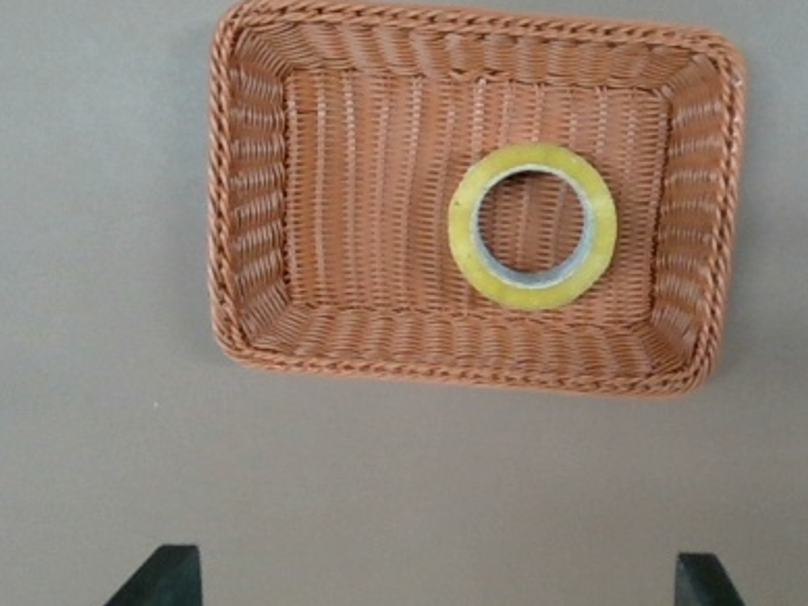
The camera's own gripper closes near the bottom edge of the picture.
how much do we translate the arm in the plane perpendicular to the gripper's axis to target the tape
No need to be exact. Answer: right 2 inches, up 1 inch
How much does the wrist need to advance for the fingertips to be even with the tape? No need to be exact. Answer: 15 inches
